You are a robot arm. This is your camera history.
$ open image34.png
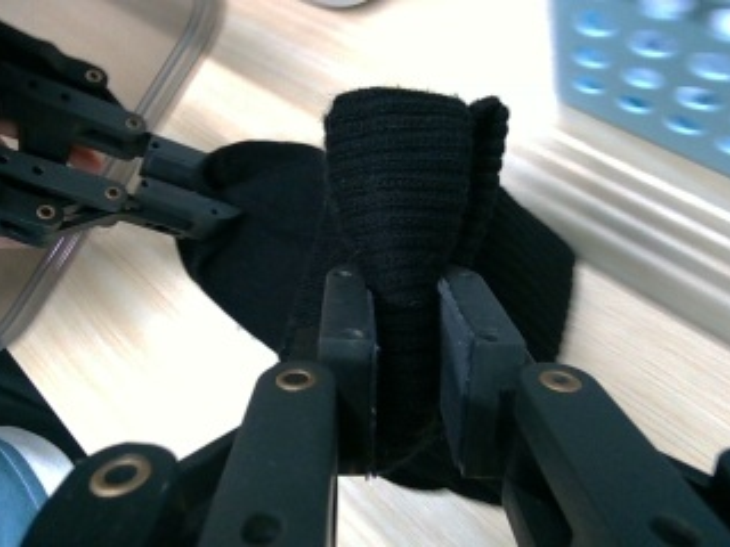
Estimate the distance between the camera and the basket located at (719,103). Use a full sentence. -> The picture puts the basket located at (719,103) at a depth of 126 millimeters.
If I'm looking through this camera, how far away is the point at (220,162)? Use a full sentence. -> In camera coordinates, the point at (220,162) has a depth of 198 millimeters.
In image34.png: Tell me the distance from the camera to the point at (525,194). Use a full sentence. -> Measured from the camera, the point at (525,194) is 178 millimeters away.
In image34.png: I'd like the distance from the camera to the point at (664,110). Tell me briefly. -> The point at (664,110) is at a depth of 143 millimeters.
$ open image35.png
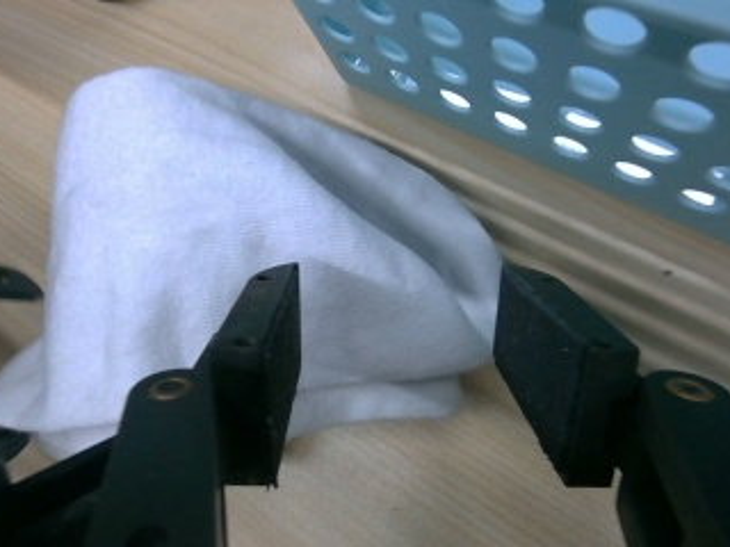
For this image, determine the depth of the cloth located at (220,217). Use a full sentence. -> Judging by eye, the cloth located at (220,217) is 102 millimeters from the camera.
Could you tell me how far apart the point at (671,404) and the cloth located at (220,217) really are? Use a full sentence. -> The 3D distance between the point at (671,404) and the cloth located at (220,217) comes to 84 millimeters.
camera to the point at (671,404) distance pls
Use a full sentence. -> The point at (671,404) has a depth from the camera of 64 millimeters.
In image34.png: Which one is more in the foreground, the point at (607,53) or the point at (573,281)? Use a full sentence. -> Between the point at (573,281) and the point at (607,53), the nearer to the camera turns out to be the point at (607,53).
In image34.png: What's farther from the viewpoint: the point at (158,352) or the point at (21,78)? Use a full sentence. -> Between the point at (21,78) and the point at (158,352), the one that lies farther from the camera is the point at (158,352).
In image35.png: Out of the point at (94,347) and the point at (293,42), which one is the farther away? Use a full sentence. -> As for the point at (94,347) and the point at (293,42), the farther away is the point at (293,42).
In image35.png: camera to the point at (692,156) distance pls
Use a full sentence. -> Seen from the camera, the point at (692,156) lies at a depth of 93 millimeters.
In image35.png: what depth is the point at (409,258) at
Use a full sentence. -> The picture puts the point at (409,258) at a depth of 107 millimeters.
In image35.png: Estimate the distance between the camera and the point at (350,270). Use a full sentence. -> Looking through the camera, the point at (350,270) is about 102 millimeters away.
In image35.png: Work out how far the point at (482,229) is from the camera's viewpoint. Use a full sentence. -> From where the picture was taken, the point at (482,229) is about 135 millimeters away.
